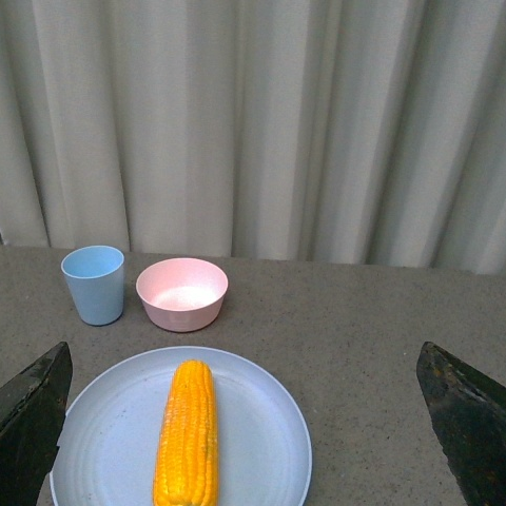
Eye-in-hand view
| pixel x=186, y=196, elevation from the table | 11.3 cm |
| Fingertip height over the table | 28.3 cm |
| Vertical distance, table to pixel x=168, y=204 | 9.5 cm |
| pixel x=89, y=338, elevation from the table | 0.0 cm |
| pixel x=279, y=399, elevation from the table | 2.4 cm |
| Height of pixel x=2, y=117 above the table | 23.0 cm |
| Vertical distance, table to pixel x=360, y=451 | 0.0 cm |
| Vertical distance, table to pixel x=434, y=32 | 33.4 cm |
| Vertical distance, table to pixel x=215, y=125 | 21.9 cm |
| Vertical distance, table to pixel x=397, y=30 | 33.8 cm |
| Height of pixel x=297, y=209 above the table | 9.0 cm |
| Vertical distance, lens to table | 35.2 cm |
